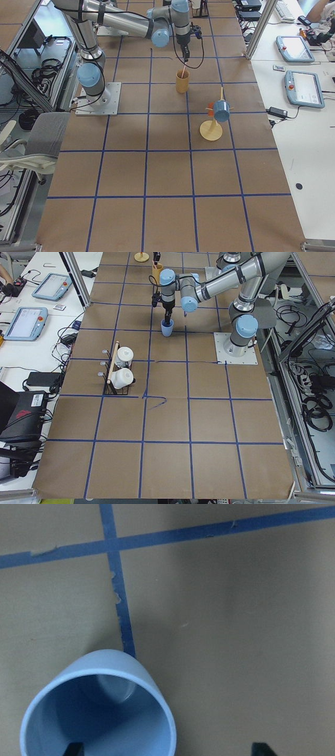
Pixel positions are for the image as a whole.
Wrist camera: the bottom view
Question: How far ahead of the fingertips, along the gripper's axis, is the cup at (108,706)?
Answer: 86 mm

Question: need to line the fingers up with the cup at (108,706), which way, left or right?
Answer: left

